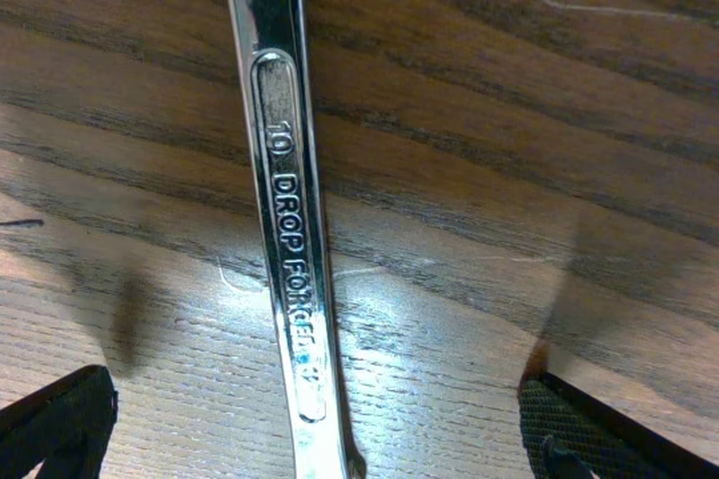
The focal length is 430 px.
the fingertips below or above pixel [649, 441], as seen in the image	Above.
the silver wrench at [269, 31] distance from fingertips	72 millimetres.
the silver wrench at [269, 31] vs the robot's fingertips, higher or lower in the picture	Higher.
